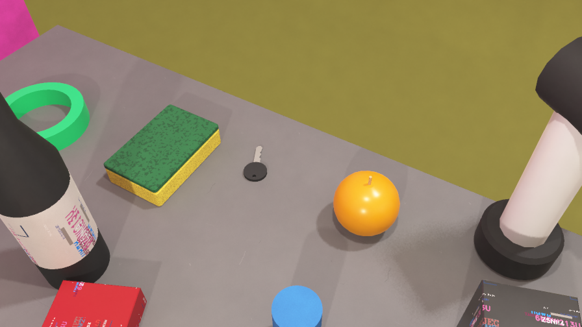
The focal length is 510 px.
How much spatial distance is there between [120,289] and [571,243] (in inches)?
16.71

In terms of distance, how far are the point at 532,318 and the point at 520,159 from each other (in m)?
1.23

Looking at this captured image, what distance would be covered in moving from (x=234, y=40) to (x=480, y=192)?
1021mm

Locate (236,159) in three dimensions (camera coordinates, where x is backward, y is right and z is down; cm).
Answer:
(-57.2, -6.1, -0.4)

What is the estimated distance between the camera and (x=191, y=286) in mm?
467

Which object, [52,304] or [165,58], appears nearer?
[52,304]

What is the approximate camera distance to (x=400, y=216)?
0.52 meters

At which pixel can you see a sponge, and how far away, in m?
(163, 154), 0.538 m

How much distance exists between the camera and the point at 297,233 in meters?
0.51

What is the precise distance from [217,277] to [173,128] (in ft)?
0.60

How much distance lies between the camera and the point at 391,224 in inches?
18.84

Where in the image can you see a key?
[256, 168]

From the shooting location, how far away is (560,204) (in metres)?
0.40

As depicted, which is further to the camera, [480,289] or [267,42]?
[267,42]

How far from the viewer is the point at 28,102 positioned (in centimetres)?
62.3

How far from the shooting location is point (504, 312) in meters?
0.35

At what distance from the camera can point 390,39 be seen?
6.102 ft

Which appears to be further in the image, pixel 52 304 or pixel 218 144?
pixel 218 144

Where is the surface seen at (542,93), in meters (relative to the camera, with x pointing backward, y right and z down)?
(-0.361, 0.179, -0.050)
